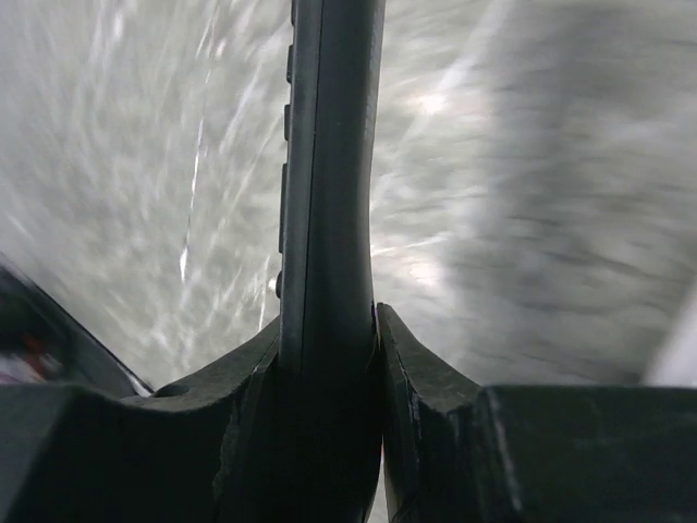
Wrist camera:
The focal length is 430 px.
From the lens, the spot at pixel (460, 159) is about 18 centimeters away.
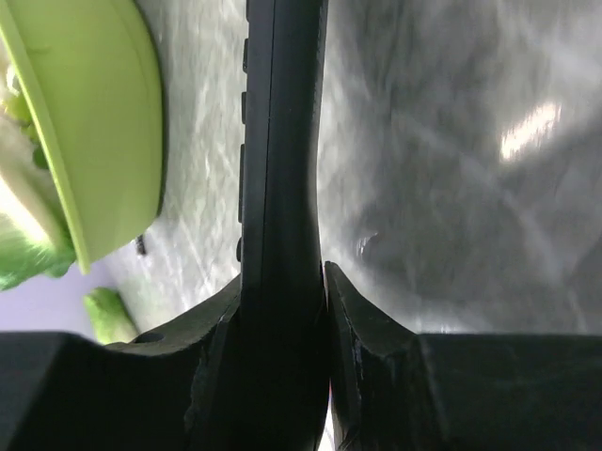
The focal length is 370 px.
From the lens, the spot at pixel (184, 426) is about 6 centimeters away.
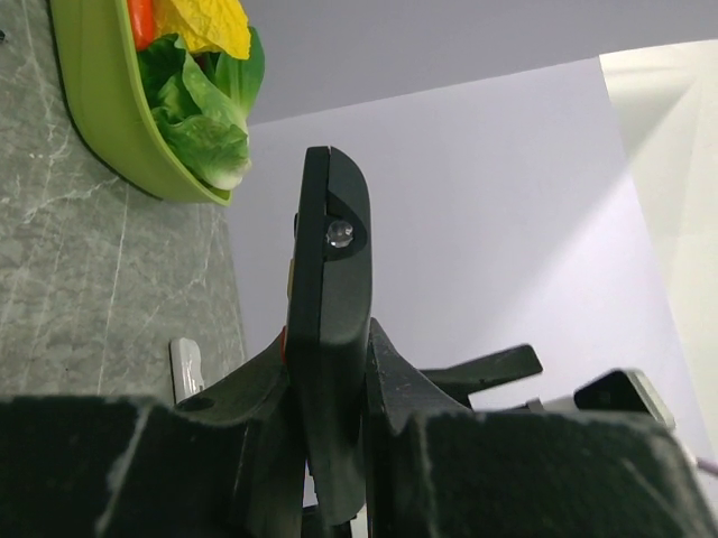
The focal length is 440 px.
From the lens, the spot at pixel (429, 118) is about 97 centimeters away.
